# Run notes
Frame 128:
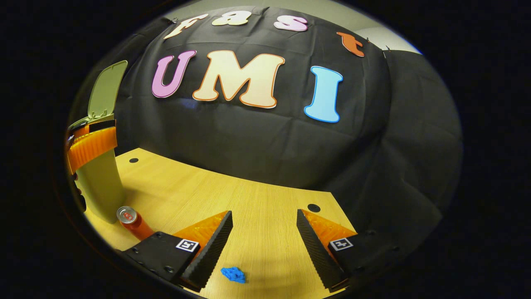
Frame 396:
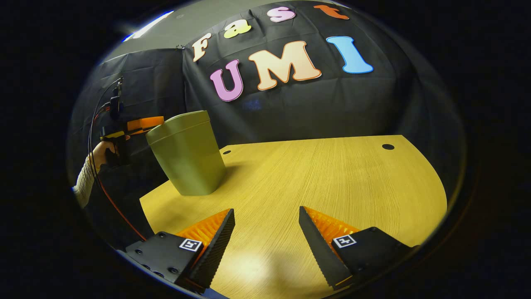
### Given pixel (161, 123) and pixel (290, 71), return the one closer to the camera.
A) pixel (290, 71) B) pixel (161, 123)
B

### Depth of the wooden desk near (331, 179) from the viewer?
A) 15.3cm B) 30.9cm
B

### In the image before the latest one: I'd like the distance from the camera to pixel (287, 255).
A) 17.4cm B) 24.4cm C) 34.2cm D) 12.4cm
B

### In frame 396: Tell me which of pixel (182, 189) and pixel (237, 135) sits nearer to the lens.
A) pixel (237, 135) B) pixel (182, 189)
B

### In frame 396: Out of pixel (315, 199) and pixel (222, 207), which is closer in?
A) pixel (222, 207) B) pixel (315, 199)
B

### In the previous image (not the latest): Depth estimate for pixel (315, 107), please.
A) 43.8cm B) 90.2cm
A

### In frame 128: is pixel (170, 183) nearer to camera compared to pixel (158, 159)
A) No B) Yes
B

